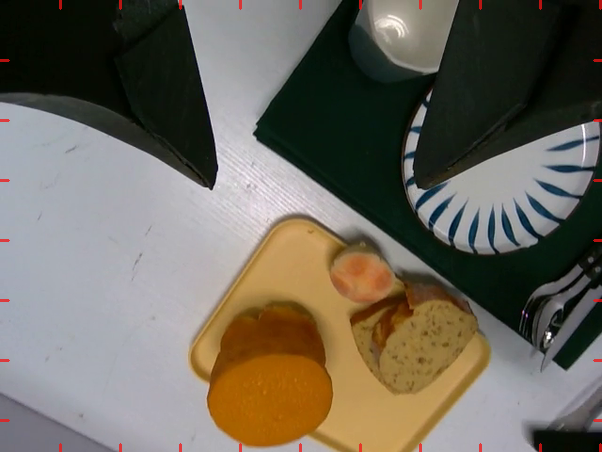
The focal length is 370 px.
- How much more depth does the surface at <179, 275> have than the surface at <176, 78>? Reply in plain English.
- Measured from the camera, the surface at <179, 275> sits behind the surface at <176, 78> by 281 mm.
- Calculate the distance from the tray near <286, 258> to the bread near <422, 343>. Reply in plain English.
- The actual distance between the tray near <286, 258> and the bread near <422, 343> is close to 165 mm.
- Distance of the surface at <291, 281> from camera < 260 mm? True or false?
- False.
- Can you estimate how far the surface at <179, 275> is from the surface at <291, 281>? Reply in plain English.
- The actual distance between the surface at <291, 281> and the surface at <179, 275> is close to 119 mm.
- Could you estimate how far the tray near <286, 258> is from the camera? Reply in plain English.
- Judging by eye, the tray near <286, 258> is 390 mm from the camera.
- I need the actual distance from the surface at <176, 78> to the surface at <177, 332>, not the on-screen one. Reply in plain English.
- Straight-line distance, the surface at <176, 78> to the surface at <177, 332>: 353 mm.
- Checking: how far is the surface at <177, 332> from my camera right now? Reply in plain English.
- From the viewpoint of this photo, the surface at <177, 332> is 403 mm away.
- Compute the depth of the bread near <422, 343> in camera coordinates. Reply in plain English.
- The distance between the lens and the bread near <422, 343> is 376 mm.
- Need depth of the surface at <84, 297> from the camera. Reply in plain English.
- Measured from the camera, the surface at <84, 297> is 388 mm away.
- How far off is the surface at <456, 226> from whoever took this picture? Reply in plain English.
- The camera sees the surface at <456, 226> at a depth of 385 mm.
